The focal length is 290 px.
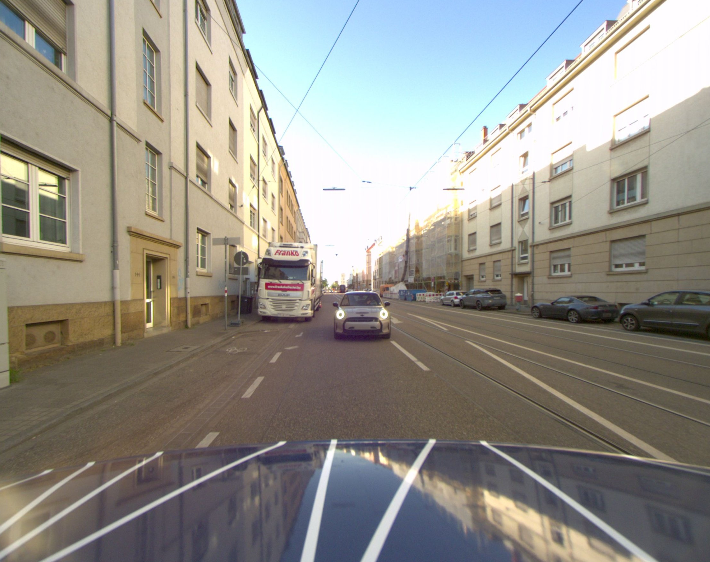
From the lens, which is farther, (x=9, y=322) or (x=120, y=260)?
(x=120, y=260)

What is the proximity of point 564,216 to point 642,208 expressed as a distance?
5.34 metres

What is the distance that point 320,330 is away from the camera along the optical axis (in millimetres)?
11439

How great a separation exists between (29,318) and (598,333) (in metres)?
15.8

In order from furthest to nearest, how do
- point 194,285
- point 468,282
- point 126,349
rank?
point 468,282, point 194,285, point 126,349

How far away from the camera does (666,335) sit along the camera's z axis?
35.9 feet

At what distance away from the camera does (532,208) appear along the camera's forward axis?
22.6 m

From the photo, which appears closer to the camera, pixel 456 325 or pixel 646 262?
pixel 456 325

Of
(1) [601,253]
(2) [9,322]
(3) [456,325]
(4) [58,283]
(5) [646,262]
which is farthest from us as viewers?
(1) [601,253]

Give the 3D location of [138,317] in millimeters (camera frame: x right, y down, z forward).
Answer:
(-5910, 988, 7425)

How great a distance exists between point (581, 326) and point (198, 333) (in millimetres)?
15763

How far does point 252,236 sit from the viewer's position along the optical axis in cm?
1938

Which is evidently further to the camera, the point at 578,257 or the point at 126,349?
the point at 578,257

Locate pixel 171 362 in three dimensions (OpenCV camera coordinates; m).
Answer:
(-4.04, 1.78, 6.01)

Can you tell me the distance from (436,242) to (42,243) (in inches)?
1359

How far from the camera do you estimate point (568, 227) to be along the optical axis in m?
19.2

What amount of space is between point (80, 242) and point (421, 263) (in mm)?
41091

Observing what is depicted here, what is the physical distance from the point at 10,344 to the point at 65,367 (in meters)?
1.22

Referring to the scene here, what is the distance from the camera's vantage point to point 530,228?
74.5 feet

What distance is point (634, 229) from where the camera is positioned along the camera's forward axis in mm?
15252

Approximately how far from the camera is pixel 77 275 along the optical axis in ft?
18.5

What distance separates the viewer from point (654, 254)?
14.4m

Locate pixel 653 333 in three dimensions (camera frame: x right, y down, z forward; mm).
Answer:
(10836, 1946, 11435)
